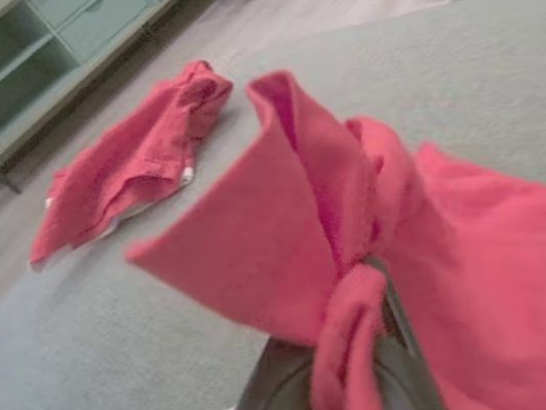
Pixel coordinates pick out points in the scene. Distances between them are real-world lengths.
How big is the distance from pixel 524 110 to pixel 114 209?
29.8 cm

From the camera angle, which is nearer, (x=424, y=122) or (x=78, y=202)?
(x=424, y=122)

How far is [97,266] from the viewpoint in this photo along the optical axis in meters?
0.401

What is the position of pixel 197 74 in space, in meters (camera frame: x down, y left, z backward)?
(-0.109, 0.062, -0.439)

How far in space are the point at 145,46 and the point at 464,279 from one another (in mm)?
2687

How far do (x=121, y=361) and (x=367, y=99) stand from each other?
0.225 meters

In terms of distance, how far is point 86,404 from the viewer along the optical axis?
0.979 ft

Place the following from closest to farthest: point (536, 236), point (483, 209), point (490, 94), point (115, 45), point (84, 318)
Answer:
1. point (536, 236)
2. point (483, 209)
3. point (490, 94)
4. point (84, 318)
5. point (115, 45)

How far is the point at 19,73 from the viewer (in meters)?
2.255

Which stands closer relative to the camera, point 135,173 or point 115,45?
point 135,173

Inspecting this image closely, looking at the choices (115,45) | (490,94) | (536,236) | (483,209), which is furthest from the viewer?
(115,45)

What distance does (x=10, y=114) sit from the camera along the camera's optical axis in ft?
7.393

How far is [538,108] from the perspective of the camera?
23.6 cm

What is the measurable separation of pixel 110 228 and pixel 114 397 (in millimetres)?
162

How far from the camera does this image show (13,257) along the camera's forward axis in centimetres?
176.9

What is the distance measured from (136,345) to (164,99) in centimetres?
21.1

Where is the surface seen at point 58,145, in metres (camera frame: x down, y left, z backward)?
(-0.246, 0.899, -2.275)

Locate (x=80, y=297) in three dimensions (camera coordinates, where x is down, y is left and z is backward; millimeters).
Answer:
(68, 140, -384)

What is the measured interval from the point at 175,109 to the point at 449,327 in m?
0.328

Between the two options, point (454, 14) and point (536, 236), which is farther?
point (454, 14)

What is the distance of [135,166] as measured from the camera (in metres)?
0.395

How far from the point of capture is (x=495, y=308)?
0.477 ft

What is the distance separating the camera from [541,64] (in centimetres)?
26.2
